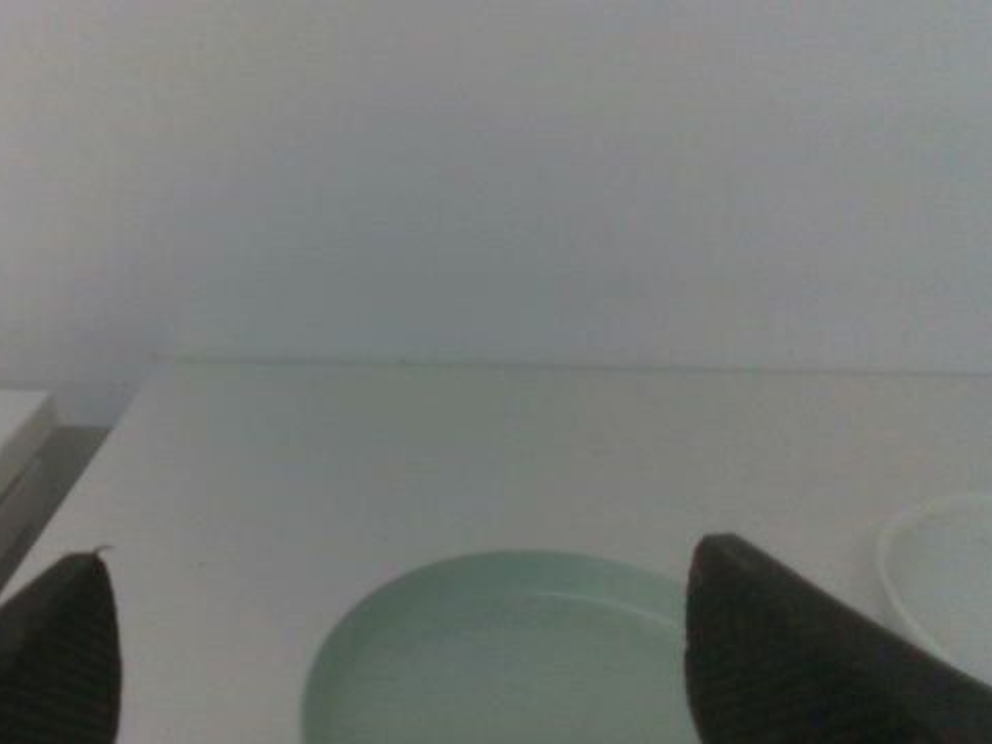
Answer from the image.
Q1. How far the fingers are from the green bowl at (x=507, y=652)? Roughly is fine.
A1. about 28 centimeters

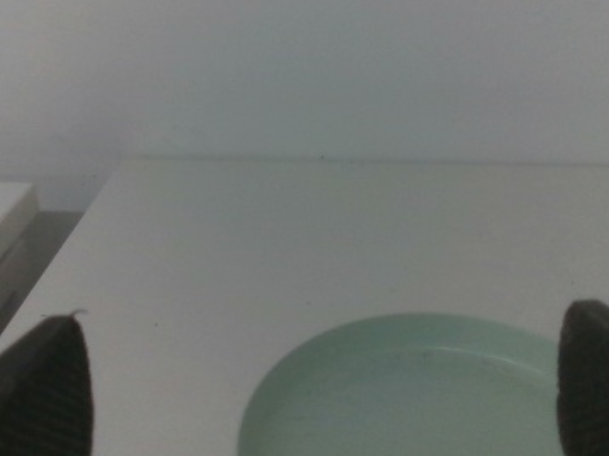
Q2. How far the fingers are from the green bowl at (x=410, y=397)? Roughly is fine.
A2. about 28 centimeters

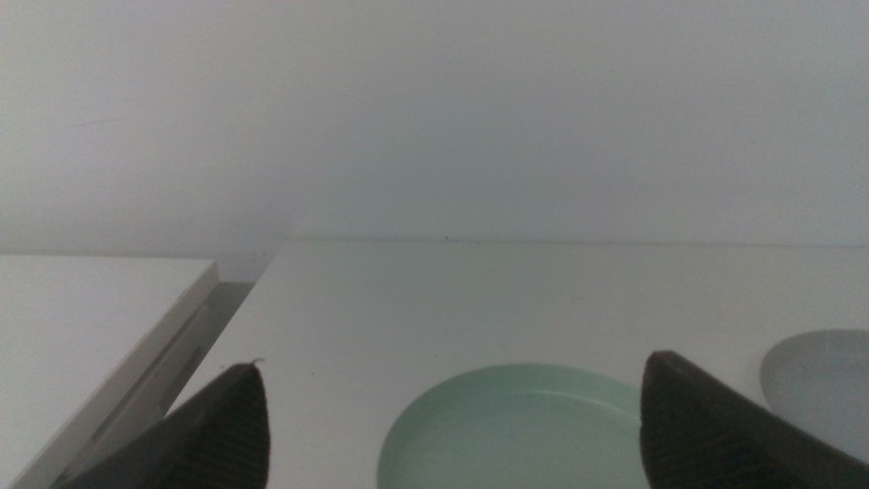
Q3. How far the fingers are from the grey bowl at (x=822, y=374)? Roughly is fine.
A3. about 41 centimeters

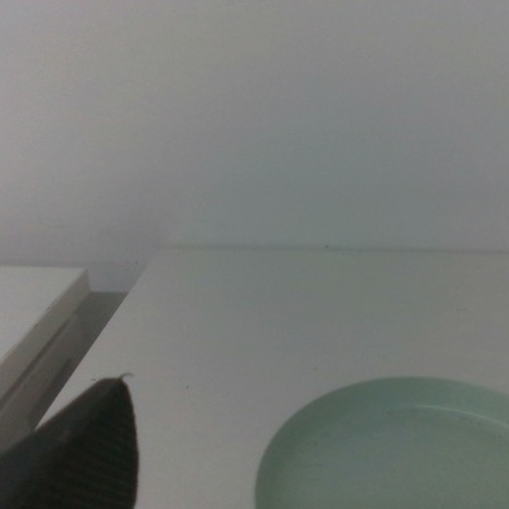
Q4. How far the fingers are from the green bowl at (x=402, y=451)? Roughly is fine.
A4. about 28 centimeters

